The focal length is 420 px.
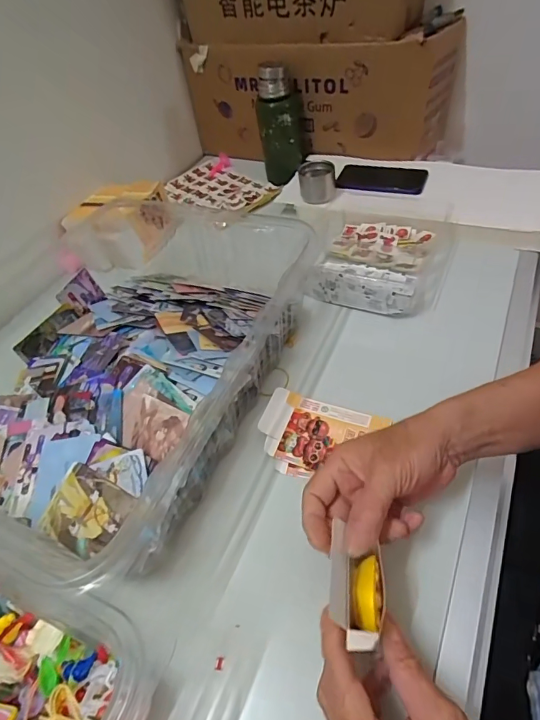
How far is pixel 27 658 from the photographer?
0.372 metres

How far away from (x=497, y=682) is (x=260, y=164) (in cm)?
100.1

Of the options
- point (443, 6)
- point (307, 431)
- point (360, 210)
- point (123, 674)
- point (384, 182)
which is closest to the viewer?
point (123, 674)

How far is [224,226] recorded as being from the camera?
577 mm

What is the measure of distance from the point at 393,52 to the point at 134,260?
0.596 metres

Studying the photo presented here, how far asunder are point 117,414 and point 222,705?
0.860 ft

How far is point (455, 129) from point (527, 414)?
3.416 ft

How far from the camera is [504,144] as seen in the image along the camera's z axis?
44.28 inches

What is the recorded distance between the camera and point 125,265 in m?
0.751

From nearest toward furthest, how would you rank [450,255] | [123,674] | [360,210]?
[123,674], [450,255], [360,210]

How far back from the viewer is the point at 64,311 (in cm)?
59.2

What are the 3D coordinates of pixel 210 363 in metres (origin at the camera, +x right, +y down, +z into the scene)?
(-0.062, 0.003, 0.454)

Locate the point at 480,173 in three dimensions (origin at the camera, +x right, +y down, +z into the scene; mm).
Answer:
(399, -353, 774)

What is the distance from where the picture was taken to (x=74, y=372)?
0.503 meters

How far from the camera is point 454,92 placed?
38.06 inches

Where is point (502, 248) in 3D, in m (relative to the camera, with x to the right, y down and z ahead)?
(0.363, -0.175, 0.642)

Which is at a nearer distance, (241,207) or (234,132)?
(241,207)

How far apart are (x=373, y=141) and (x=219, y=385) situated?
28.06 inches

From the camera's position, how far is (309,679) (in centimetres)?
35.4

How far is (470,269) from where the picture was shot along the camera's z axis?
63.7cm

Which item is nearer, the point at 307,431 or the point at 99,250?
the point at 307,431

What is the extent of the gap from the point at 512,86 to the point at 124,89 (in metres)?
0.928

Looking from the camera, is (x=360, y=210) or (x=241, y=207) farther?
(x=241, y=207)
